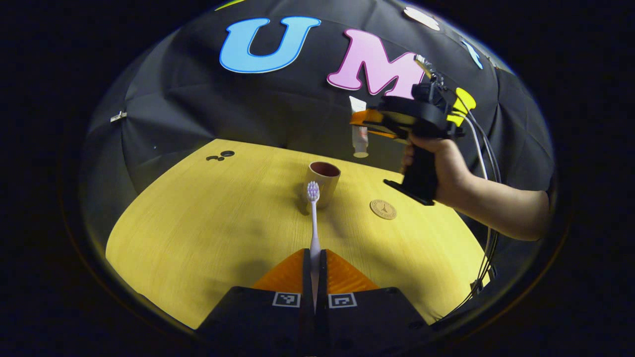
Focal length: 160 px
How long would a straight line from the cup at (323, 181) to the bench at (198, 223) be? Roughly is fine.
27cm
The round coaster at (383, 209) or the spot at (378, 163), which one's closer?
the round coaster at (383, 209)
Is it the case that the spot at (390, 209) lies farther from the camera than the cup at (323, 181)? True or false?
true
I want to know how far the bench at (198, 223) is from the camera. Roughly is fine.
23cm
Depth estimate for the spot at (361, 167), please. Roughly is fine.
64cm
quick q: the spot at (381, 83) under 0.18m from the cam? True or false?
false
